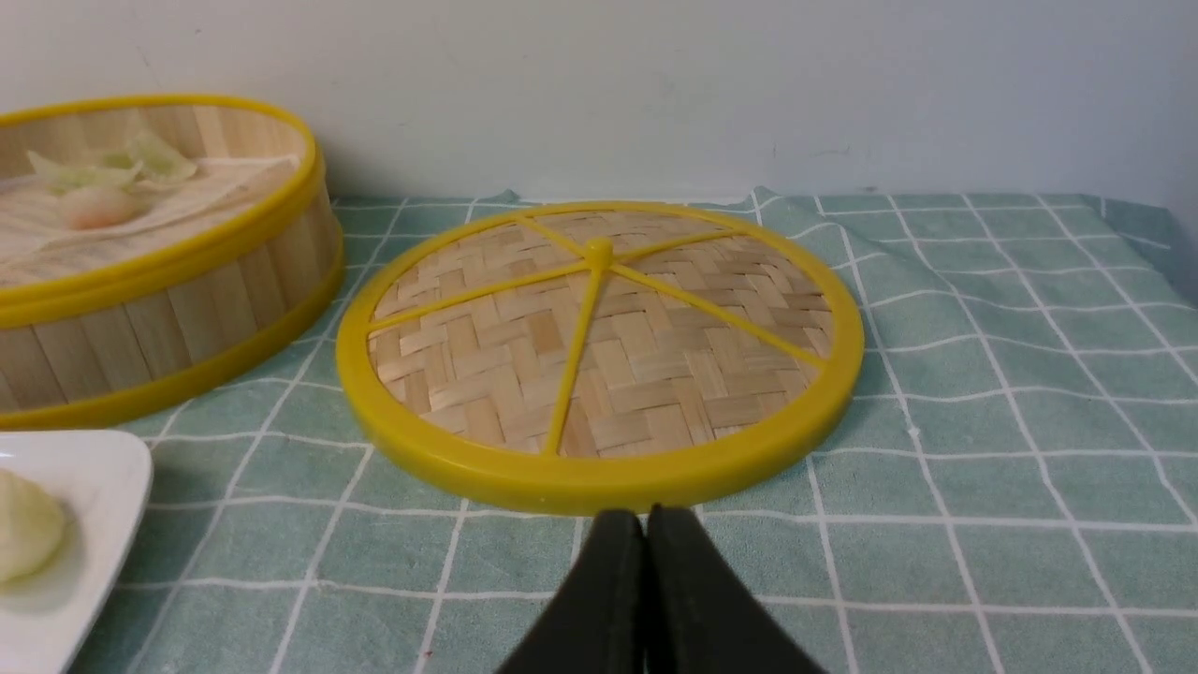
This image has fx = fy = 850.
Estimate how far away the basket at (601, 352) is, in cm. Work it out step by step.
True span: about 22.2 cm
Opposite edges: (339, 372), (863, 343)
Apparent span = sqrt((863 - 339)^2 + (372 - 343)^2) = 525 px
Distance = focal length * true span / apparent span = 850 * 22.2 / 525 = 35.9 cm
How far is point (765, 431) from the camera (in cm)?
31.6
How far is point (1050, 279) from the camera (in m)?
0.434
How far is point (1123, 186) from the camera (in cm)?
51.5
